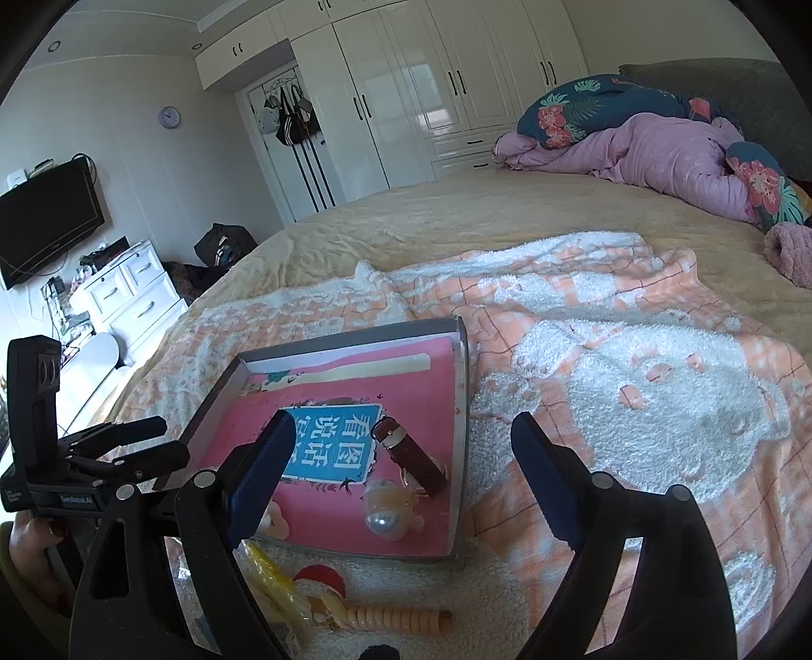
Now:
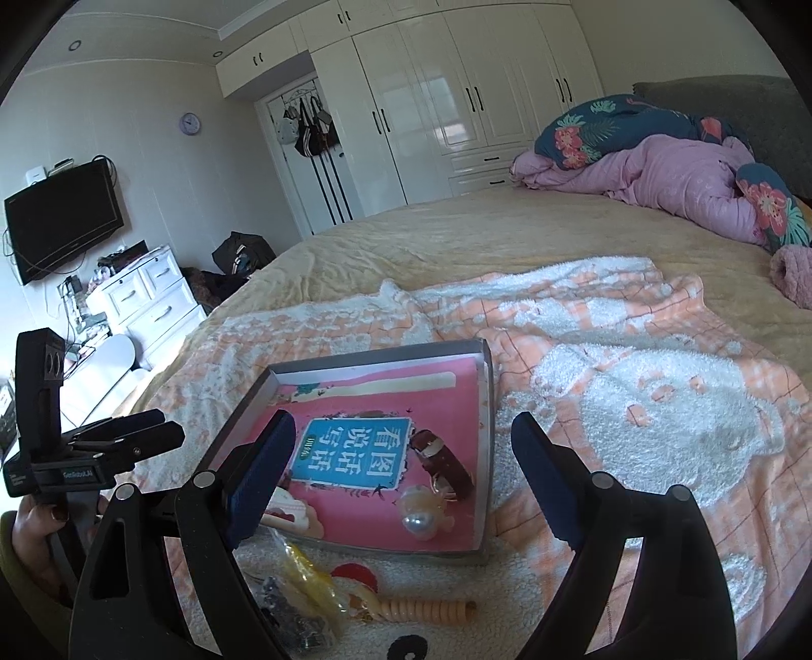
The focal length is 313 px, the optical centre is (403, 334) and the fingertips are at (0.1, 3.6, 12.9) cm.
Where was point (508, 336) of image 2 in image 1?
[487, 313]
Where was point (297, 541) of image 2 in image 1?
[261, 540]
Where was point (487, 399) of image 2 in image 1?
[463, 382]
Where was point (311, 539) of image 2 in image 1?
[273, 540]
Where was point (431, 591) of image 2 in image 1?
[402, 598]
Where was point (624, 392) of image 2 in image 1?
[616, 371]
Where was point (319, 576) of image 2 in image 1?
[278, 580]
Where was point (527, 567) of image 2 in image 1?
[509, 572]
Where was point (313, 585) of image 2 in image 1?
[274, 589]
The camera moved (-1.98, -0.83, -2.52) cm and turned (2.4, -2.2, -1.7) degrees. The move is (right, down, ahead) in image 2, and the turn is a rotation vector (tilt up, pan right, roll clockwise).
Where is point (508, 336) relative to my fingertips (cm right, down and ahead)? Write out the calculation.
Same point in image 1: (487, 313)
Lens distortion: small
Corrected for the turn = (487, 313) rotated by (-2.4, 2.2, 1.7) degrees = (500, 329)
Shift in x = 500 - 508 = -8 px, too small to triangulate
Depth ≈ 34.0 cm
Right of the camera ≈ 11.9 cm
Down from the camera ≈ 0.2 cm
From the fingertips = (right, down, depth) - fingertips = (11.9, 0.2, 34.0) - (0.1, 3.6, 12.9) = (11.8, -3.4, 21.1) cm
Would closing now pinch that exact spot? no
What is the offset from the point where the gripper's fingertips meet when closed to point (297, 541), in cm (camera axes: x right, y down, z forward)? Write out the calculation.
Same point in image 1: (261, 540)
Lens distortion: too large to triangulate
Depth ≈ 19.4 cm
Right of the camera ≈ -8.3 cm
Down from the camera ≈ 16.2 cm
From the fingertips = (right, down, depth) - fingertips = (-8.3, 16.2, 19.4) - (0.1, 3.6, 12.9) = (-8.4, 12.6, 6.5) cm
Would closing now pinch that exact spot? no
